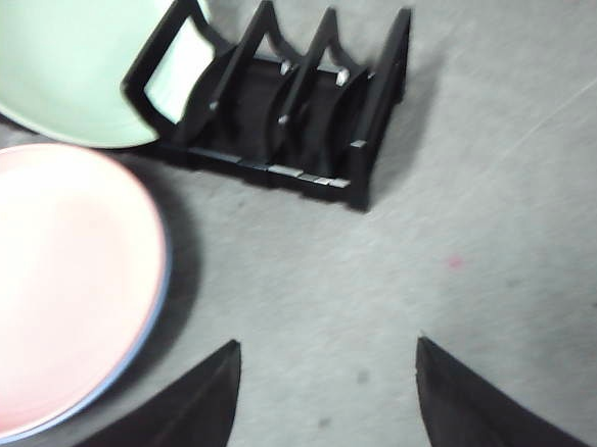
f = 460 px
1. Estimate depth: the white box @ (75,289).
I don't see a white box.
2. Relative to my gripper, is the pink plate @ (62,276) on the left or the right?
Left
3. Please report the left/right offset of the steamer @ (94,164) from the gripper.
I don't see the steamer anywhere in the frame.
